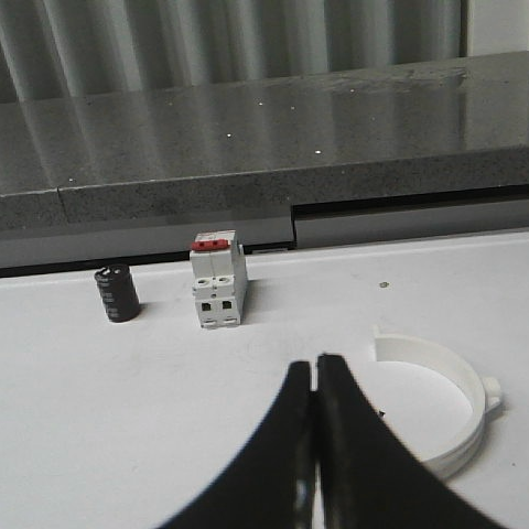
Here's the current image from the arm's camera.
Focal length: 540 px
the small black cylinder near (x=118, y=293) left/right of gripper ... left
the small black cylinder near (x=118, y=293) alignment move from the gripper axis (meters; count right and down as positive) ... -0.18, 0.13
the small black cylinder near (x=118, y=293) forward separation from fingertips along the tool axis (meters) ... 0.34
